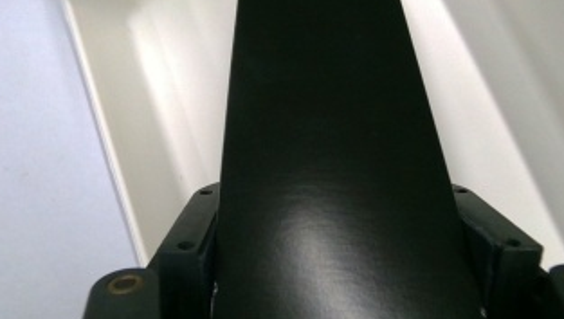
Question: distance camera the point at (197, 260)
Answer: 68 mm, roughly.

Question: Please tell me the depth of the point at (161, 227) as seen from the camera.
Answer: I'd say 170 mm.

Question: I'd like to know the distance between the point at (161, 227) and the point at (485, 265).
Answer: Just about 134 mm.

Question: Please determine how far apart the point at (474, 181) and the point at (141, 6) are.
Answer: approx 190 mm

